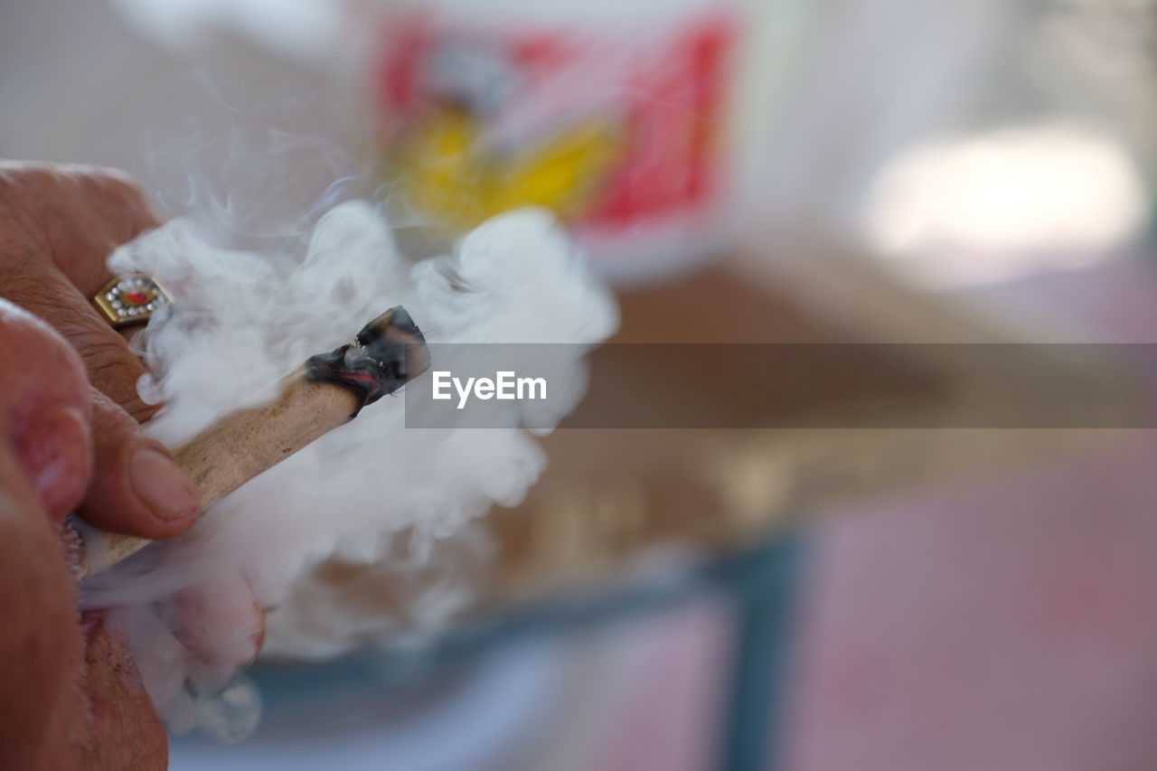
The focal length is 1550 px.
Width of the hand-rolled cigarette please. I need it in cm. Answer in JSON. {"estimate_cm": 1}
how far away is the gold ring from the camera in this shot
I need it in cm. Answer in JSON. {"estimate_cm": 37}
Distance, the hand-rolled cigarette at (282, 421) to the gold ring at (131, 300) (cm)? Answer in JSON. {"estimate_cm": 9}
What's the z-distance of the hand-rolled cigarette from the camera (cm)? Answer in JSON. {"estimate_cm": 30}
